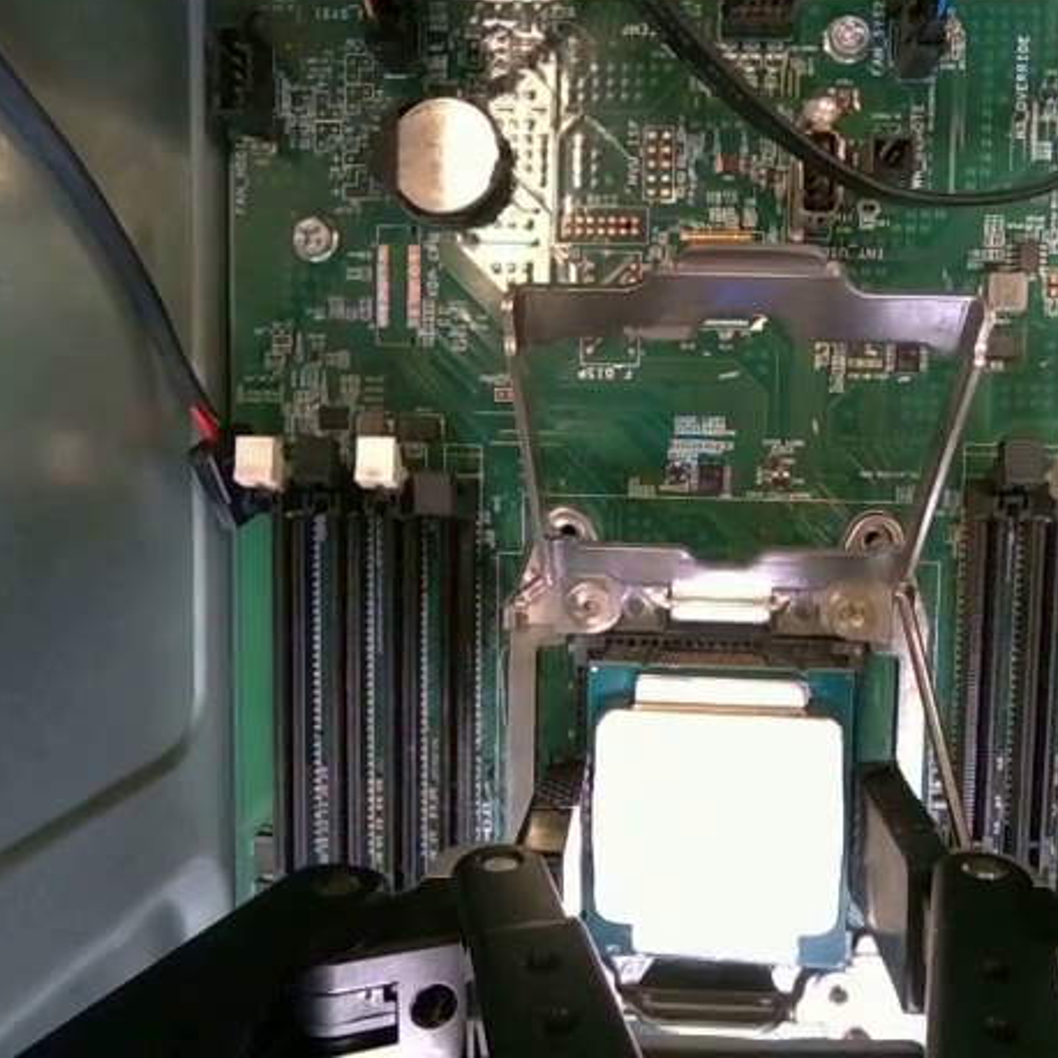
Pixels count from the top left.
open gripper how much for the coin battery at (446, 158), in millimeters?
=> Approx. 24 mm
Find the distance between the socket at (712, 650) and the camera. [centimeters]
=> Approx. 16.2 cm
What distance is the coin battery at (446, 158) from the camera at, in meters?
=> Approx. 0.159 m
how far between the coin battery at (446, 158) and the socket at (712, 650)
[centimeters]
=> Approx. 9.9 cm
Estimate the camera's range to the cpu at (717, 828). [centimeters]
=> Approx. 14.8 cm
